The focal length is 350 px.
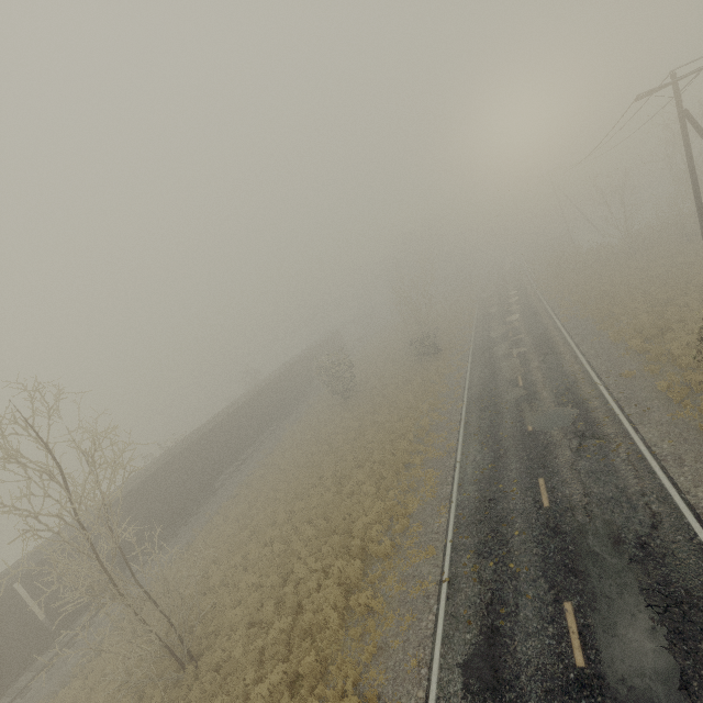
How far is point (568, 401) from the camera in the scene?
58.5 ft

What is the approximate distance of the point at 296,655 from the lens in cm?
1225

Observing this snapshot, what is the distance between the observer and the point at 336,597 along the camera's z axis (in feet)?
43.3

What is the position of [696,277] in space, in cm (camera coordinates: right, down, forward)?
(2359, -506, 2400)

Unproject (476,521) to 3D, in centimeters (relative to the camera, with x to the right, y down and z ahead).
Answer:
(481, 655, 1357)

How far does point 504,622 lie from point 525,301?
34.8m

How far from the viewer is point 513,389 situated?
2158cm

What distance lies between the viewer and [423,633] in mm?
10797

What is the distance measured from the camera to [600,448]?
1395 cm

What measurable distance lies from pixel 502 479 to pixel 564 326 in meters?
17.6

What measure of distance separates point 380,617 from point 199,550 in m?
15.1

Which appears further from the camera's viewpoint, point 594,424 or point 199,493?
point 199,493

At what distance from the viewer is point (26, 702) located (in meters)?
16.0

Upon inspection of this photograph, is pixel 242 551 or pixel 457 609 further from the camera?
pixel 242 551

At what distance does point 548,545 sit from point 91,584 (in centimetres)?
1523

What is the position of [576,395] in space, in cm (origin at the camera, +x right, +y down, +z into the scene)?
(1149, 228, 1798)

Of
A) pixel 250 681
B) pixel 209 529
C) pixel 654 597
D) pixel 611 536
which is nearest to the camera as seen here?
pixel 654 597

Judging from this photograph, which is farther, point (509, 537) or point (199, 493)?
point (199, 493)

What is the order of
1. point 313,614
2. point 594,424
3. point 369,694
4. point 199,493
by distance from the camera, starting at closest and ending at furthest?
point 369,694
point 313,614
point 594,424
point 199,493

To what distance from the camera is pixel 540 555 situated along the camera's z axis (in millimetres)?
11008

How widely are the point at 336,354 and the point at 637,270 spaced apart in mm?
27398

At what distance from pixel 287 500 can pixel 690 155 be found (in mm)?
27739
